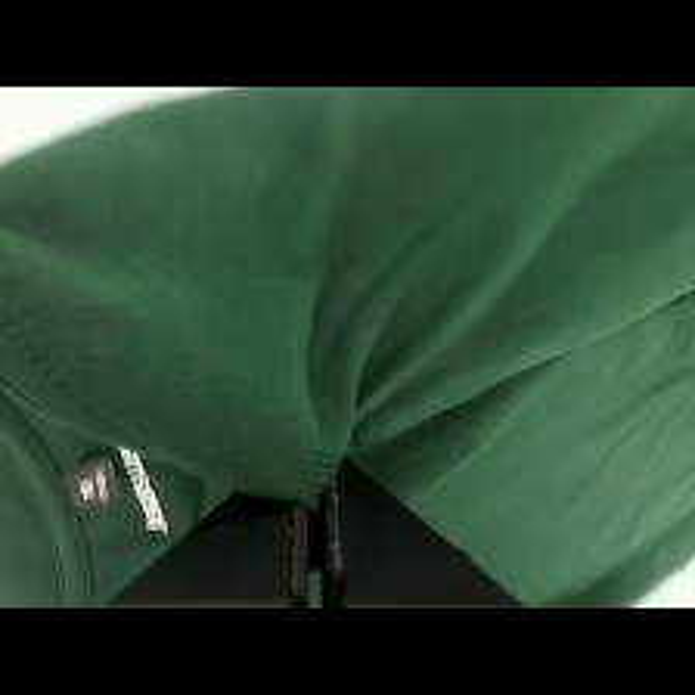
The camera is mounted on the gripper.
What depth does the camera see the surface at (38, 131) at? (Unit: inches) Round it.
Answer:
7 inches.
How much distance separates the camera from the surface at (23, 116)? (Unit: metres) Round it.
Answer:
0.18 metres.
